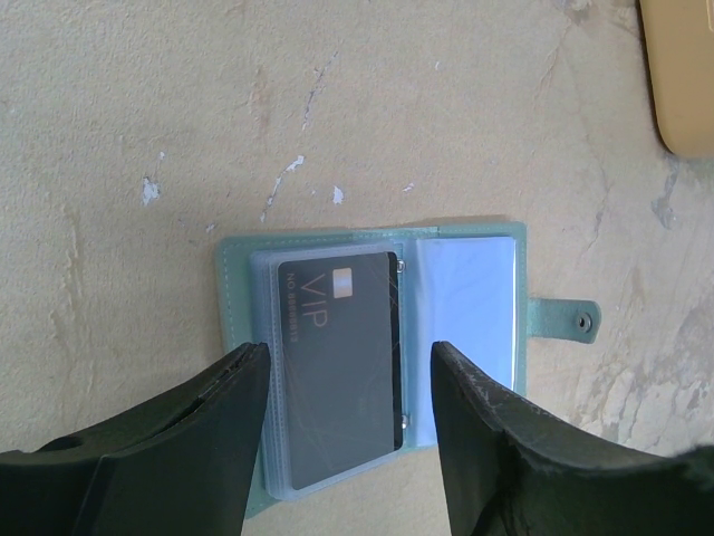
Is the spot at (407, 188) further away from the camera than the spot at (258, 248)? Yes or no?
yes
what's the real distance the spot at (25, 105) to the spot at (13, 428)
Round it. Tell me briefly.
roughly 9 cm
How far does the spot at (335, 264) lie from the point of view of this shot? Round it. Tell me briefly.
Close to 18 cm.
